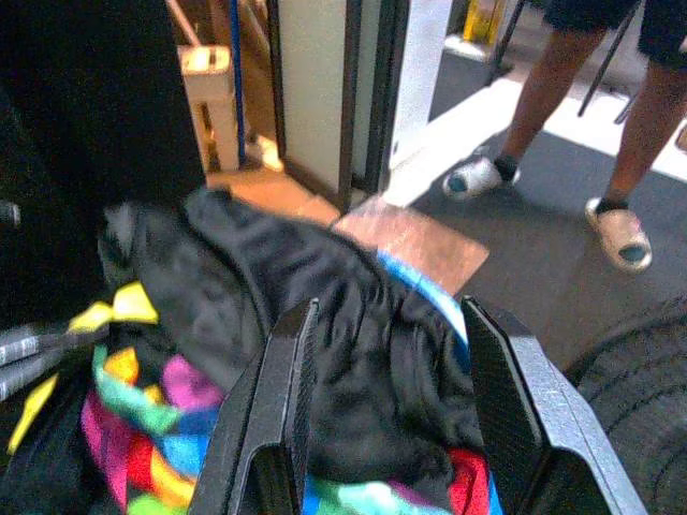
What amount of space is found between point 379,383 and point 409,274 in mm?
117

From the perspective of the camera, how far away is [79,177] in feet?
1.16

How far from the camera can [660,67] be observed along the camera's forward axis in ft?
3.01

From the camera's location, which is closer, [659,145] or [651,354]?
[651,354]

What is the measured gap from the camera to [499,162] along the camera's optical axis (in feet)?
4.26

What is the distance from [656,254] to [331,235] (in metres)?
1.17

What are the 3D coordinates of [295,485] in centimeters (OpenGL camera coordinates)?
(-0.7, -3.7, -7.1)

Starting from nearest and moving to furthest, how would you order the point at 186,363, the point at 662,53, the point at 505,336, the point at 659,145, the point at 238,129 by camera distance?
the point at 505,336
the point at 186,363
the point at 662,53
the point at 659,145
the point at 238,129

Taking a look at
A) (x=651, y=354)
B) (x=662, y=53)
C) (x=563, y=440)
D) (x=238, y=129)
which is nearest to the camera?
(x=563, y=440)

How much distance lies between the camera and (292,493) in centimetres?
7.1

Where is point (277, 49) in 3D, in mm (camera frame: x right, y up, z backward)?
(-157, 515, -1089)

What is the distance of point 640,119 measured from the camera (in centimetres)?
102.9

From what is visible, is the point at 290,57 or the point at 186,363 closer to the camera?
the point at 186,363

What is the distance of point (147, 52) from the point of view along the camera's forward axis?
351mm

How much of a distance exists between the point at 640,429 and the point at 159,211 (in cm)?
39.5

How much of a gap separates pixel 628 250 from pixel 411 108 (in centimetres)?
67.8

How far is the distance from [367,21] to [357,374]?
0.91 metres

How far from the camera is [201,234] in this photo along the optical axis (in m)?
0.30

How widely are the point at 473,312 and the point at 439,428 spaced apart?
0.20 meters

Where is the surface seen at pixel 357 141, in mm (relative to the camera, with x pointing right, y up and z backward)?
(47, 305, -1164)

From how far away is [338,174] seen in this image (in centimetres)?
115.1

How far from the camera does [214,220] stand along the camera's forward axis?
310 millimetres

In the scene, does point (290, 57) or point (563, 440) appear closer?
point (563, 440)
